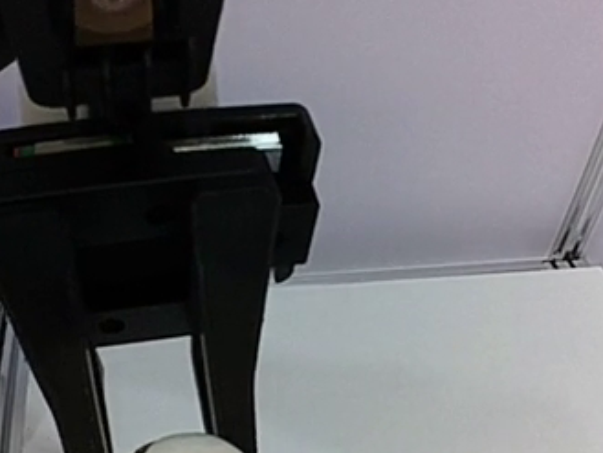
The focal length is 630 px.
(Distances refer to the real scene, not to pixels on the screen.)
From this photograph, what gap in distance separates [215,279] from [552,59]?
634mm

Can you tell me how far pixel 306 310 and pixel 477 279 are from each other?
218 mm

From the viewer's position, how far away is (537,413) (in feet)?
1.88

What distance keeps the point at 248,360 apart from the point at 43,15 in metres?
0.08

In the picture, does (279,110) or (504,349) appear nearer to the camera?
(279,110)

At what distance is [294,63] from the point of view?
1.964ft

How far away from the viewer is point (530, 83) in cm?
67.0

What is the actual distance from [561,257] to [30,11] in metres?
0.85

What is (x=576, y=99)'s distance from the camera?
0.69 m

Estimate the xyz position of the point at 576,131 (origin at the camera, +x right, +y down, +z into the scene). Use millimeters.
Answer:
(342, -124, 726)

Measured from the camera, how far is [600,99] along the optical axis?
2.302 ft

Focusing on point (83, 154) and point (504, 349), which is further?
point (504, 349)

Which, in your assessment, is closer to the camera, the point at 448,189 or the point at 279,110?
the point at 279,110

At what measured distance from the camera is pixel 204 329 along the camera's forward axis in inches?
5.13

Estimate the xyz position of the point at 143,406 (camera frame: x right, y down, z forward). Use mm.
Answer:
(-144, 162, 541)

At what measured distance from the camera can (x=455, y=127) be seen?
27.01 inches

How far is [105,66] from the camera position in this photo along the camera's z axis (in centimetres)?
10.4

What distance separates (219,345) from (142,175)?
1.70 inches

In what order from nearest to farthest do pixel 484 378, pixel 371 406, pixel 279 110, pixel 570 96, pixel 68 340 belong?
1. pixel 68 340
2. pixel 279 110
3. pixel 371 406
4. pixel 484 378
5. pixel 570 96

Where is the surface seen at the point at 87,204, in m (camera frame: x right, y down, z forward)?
(-0.049, -0.006, 0.138)

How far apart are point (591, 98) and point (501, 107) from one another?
0.419 feet

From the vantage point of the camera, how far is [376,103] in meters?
0.65

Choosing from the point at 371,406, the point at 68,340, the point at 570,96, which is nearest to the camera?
the point at 68,340
